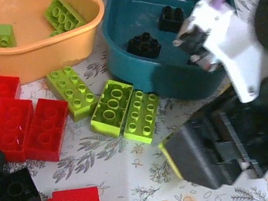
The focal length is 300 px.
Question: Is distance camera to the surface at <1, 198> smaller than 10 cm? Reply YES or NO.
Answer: NO

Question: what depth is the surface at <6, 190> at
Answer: 24.5 cm

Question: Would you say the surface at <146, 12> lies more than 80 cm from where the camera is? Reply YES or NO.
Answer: NO

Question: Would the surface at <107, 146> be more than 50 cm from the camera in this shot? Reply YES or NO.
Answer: NO

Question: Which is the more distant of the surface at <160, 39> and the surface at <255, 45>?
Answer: The surface at <160, 39>

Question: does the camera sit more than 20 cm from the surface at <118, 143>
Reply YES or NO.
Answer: YES

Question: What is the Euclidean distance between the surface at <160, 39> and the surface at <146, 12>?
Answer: 6.5 cm

